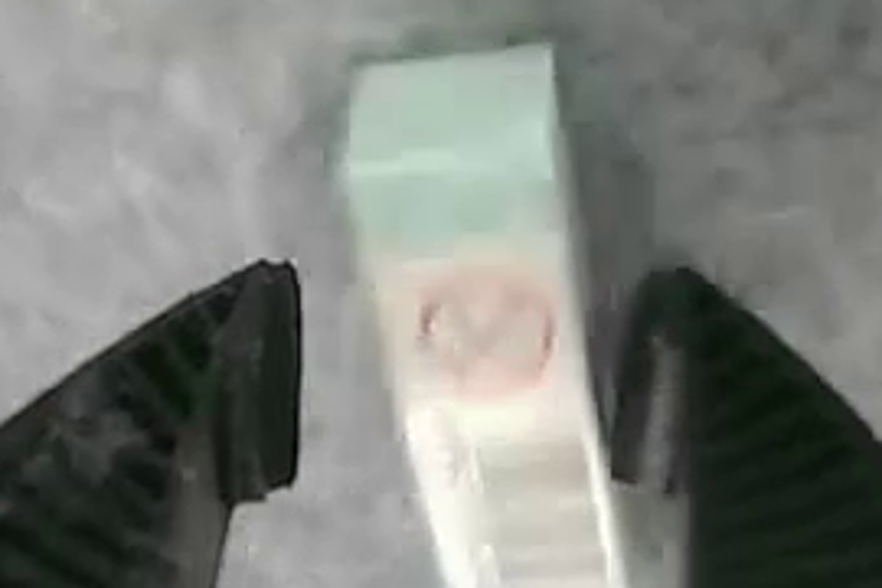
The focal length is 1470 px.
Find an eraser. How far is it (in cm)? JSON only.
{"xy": [455, 171], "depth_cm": 10.9}
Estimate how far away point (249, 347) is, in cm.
11.3
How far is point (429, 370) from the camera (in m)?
0.119
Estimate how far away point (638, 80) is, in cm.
12.4
